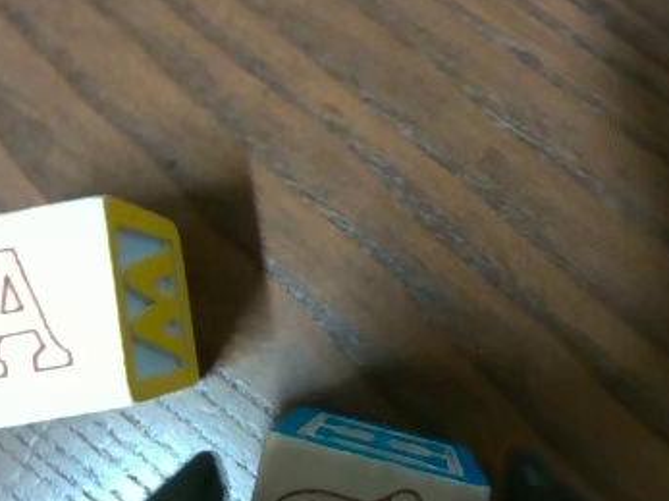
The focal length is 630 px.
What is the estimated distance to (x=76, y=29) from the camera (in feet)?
0.414

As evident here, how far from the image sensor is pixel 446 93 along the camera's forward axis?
0.115 metres

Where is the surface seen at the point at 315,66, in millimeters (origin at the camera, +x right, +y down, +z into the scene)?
(-3, -34, 119)

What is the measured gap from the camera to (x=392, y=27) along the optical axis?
4.66 inches

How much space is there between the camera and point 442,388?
0.108 m

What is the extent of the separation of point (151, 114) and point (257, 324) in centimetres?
4.5

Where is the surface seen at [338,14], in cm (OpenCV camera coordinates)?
(0.1, -4.5, 12.0)

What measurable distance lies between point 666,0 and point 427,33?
0.143 ft

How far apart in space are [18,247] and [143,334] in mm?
21

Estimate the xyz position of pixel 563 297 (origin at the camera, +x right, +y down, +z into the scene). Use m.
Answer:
(0.040, 0.008, 0.108)

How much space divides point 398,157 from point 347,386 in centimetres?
4.2

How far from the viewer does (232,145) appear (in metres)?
0.119

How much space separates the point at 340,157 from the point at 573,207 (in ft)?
0.140

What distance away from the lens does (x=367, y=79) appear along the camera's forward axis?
11.7 cm

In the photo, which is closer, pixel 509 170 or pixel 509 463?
pixel 509 463

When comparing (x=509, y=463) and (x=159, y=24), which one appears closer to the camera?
(x=509, y=463)

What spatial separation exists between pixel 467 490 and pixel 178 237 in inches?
2.67

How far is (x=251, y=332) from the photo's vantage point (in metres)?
0.114

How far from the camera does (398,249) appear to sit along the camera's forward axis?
0.369ft

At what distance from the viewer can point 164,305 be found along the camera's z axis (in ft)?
0.339
